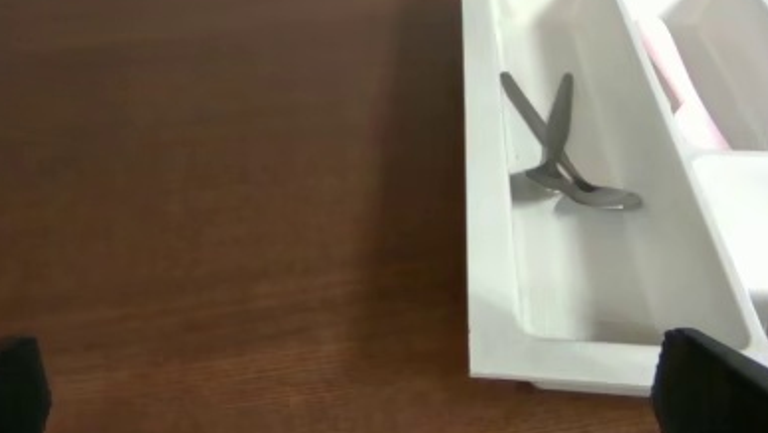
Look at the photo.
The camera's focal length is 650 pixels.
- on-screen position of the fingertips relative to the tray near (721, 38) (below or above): Below.
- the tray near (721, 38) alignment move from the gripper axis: Right by 23.2 cm, down by 5.0 cm.
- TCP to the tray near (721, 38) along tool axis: 32.4 cm.
